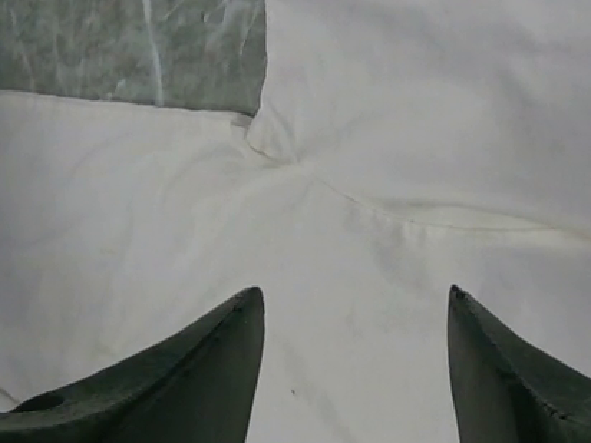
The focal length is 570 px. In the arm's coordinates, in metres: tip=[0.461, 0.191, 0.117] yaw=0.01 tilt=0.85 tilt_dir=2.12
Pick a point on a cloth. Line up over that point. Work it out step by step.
Cloth: at (494, 116)
Spot straight below the gripper: (485, 241)
Error right in the image ~ 0.003 m
Error up in the image ~ 0.051 m
Image right, in the arm's axes = (cos(yaw), sin(yaw)) = (cos(0.01), sin(0.01)) = (1.000, 0.010)
Image up, in the arm's axes = (-sin(yaw), cos(yaw)) = (-0.010, 1.000)
Move = error right * image right + error up * image up = 0.003 * (1.000, 0.010) + 0.051 * (-0.010, 1.000) = (0.002, 0.051) m
Goal = tip + move = (0.461, 0.191) + (0.002, 0.051) = (0.463, 0.242) m
Distance to move = sqrt(0.002**2 + 0.051**2) = 0.051 m
Lined up before the move (within 0.02 m)? 0.051 >= 0.02, so no
